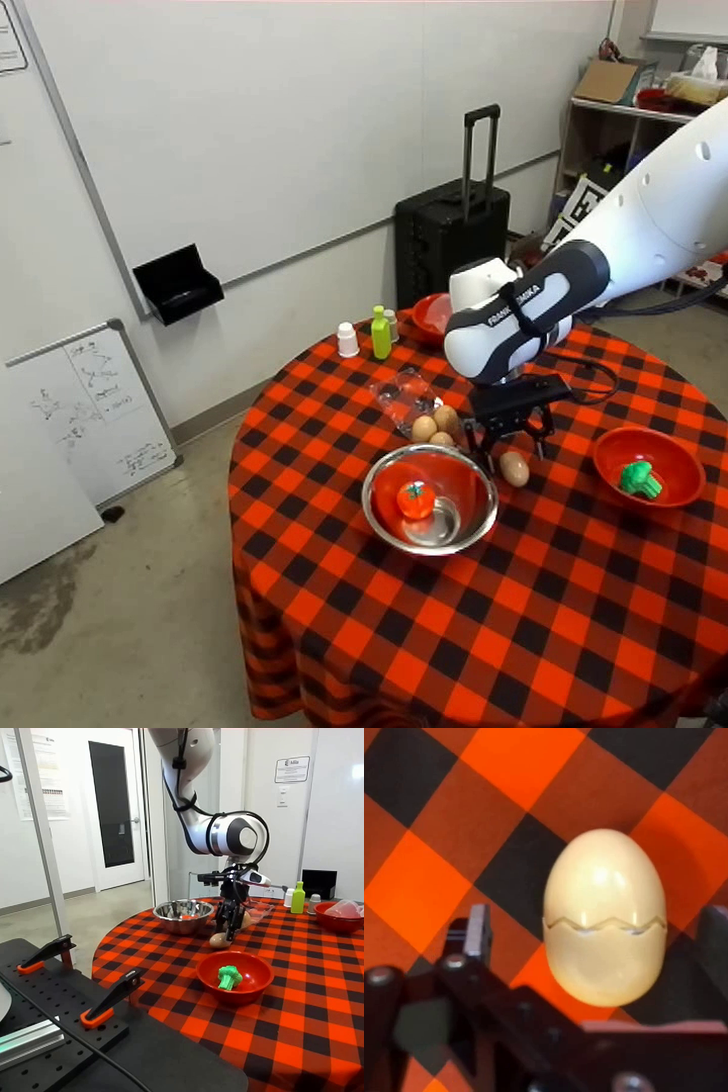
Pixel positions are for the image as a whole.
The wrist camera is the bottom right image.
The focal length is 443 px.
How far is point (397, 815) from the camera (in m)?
0.212
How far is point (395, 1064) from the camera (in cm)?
10.3
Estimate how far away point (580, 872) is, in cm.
15.6
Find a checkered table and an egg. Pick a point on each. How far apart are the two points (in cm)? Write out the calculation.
Checkered table: pixel (525, 748), depth ~ 19.9 cm
Egg: pixel (604, 892), depth ~ 15.1 cm
Difference in the image plane ~ 6.8 cm
Depth difference = 19.9 - 15.1 = 4.8 cm
Straight-line distance = sqrt(difference in the image plane**2 + depth difference**2) = sqrt(6.8**2 + 4.8**2) = 8.3 cm
